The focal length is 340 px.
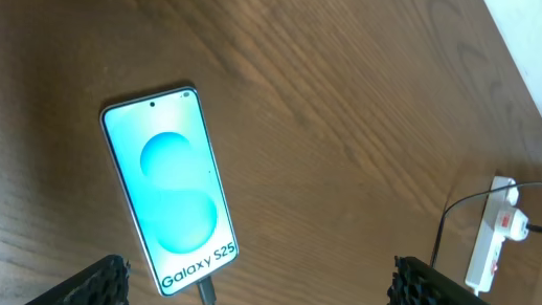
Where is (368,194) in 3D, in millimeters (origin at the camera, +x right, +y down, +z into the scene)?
(114, 49, 401)

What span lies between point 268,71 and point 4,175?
0.202 m

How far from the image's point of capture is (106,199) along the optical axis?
0.728ft

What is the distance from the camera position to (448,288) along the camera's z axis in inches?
2.89

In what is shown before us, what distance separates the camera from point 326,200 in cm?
35.7

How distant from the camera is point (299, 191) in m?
0.332

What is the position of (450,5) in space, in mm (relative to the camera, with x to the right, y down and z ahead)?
(248, -203, 478)

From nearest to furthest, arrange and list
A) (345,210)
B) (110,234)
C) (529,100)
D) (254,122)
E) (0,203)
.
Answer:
(0,203) < (110,234) < (254,122) < (345,210) < (529,100)

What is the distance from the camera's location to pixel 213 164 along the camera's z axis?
10.20 inches

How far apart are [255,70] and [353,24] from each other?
136mm

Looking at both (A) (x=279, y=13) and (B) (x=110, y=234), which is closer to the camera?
(B) (x=110, y=234)

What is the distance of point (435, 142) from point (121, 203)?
0.427 meters

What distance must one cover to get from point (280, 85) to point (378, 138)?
0.158 metres

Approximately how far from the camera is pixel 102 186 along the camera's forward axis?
0.220 meters

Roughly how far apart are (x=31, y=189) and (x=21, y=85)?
0.061 metres

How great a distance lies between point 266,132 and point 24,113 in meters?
0.176

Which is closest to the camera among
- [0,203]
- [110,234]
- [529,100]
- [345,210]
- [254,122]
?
[0,203]

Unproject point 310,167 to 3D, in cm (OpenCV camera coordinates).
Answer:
(3.8, 1.4, 33.7)

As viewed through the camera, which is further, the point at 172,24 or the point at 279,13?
the point at 279,13

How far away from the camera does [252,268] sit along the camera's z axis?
11.98 inches

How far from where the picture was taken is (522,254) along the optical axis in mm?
782

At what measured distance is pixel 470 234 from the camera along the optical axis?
593mm

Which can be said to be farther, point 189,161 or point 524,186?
point 524,186
